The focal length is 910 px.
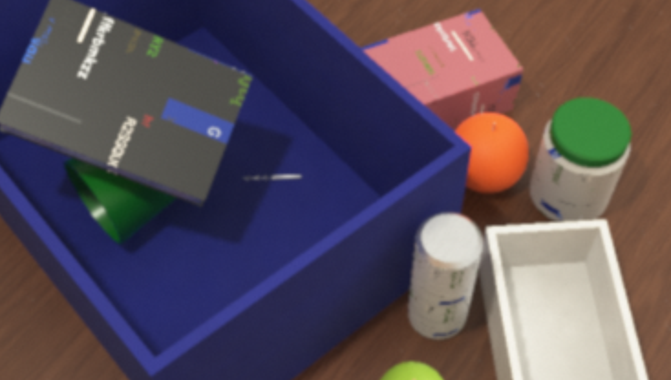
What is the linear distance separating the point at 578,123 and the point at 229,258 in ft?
1.129

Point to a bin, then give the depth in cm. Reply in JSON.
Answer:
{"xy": [562, 333], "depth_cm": 80.8}

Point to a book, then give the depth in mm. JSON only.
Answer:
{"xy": [125, 101], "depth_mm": 769}

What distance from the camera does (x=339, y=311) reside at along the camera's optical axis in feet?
2.500

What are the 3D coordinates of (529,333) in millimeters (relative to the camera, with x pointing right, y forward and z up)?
(176, 809, -130)

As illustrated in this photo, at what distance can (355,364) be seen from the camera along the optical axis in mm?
799

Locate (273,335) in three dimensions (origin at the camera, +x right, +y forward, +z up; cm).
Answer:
(-4.7, 70.4, -11.3)

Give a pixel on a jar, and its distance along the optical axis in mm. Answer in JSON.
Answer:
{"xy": [580, 159], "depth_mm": 795}

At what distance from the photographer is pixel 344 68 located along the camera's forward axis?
2.643 feet

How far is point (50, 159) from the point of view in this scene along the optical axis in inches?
36.59

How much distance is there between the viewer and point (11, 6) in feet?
2.785

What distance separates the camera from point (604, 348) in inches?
31.46

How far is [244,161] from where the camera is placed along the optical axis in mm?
924

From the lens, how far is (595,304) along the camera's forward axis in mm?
824
